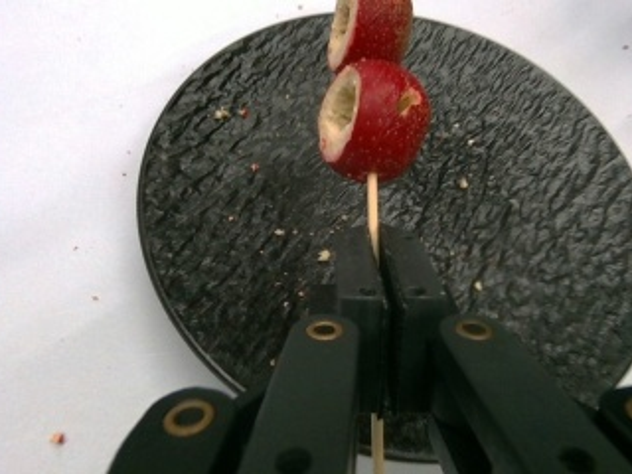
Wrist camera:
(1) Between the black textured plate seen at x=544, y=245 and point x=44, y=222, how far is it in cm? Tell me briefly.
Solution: Roughly 20.5cm.
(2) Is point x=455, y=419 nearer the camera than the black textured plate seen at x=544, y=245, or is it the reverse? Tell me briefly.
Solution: Looks like point x=455, y=419.
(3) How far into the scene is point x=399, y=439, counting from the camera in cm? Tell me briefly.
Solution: 11.9cm.
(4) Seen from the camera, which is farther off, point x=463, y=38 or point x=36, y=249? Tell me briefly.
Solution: Point x=463, y=38 lies farther out.
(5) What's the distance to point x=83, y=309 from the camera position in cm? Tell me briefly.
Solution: About 16.0cm from the camera.
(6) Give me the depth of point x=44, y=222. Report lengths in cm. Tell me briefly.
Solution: It's 17.6cm away.
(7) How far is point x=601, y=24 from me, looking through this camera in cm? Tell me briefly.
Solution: It's 27.7cm away.
